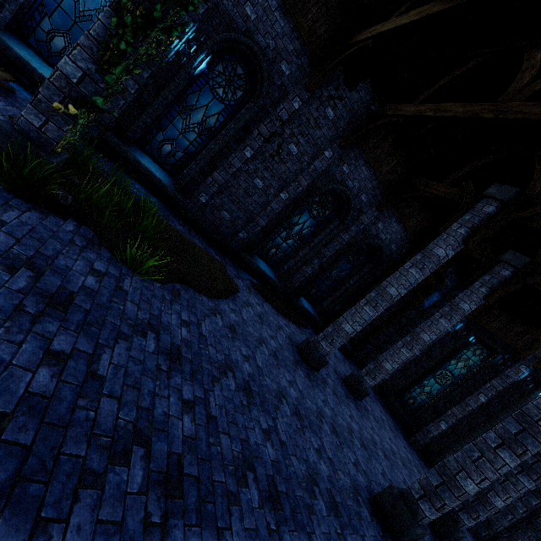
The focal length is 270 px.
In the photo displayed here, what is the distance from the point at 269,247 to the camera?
34.4 feet

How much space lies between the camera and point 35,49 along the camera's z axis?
6176 mm

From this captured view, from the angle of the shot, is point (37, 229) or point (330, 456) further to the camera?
point (330, 456)

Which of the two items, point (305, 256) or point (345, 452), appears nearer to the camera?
point (345, 452)

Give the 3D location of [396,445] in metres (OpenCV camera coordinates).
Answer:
(4.52, 6.25, 9.68)

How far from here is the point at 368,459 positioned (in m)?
6.58

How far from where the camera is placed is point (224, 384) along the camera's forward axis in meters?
4.12

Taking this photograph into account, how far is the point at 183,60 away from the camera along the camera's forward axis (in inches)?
264

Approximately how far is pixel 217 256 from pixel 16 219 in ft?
19.0

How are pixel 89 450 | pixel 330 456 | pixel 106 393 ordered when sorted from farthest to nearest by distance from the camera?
pixel 330 456 → pixel 106 393 → pixel 89 450

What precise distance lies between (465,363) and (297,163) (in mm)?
11899

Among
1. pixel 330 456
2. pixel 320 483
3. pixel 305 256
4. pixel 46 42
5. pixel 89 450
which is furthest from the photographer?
pixel 305 256

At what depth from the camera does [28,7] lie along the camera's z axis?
5.80 m

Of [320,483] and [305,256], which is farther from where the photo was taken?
[305,256]

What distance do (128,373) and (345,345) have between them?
12304mm

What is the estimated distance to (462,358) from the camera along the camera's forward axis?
1273 cm

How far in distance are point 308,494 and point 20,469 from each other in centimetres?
355

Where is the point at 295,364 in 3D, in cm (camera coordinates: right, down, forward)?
(67, 254, 728)

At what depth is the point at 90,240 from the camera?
4.05m

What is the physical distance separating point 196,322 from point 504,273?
986 centimetres

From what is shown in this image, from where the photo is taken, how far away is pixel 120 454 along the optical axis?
2.26 meters

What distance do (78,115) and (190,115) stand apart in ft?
15.6

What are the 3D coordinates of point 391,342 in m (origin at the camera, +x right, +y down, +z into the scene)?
(6.65, 3.96, 14.83)
